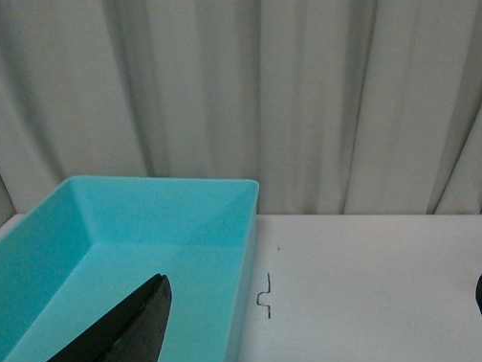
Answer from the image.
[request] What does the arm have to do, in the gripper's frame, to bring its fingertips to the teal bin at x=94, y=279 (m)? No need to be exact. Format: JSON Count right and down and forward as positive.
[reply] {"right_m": -0.24, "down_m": 0.25, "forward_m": 0.28}
